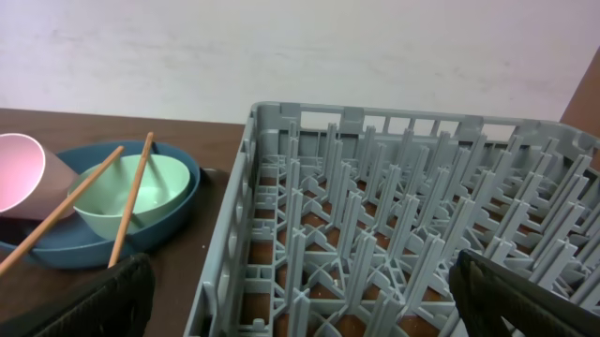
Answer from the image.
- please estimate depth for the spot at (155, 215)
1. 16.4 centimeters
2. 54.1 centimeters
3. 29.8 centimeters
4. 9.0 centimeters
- 3. 29.8 centimeters
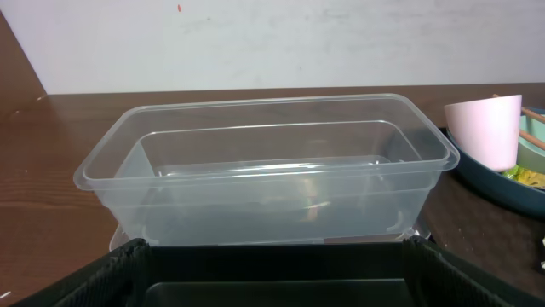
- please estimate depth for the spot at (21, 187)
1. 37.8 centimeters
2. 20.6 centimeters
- 1. 37.8 centimeters
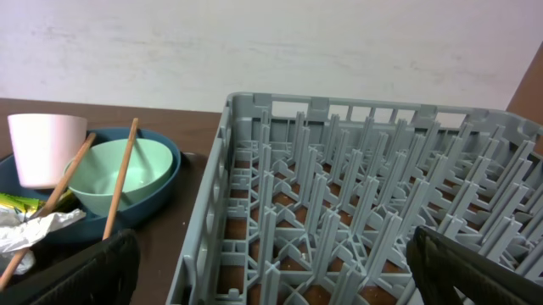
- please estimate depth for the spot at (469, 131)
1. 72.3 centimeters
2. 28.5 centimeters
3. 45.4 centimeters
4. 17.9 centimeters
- 3. 45.4 centimeters
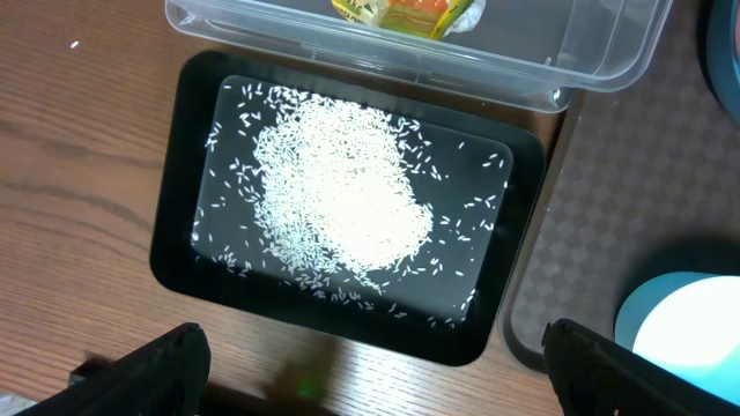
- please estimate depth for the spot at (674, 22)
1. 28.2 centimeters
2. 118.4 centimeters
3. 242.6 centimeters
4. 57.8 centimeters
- 1. 28.2 centimeters
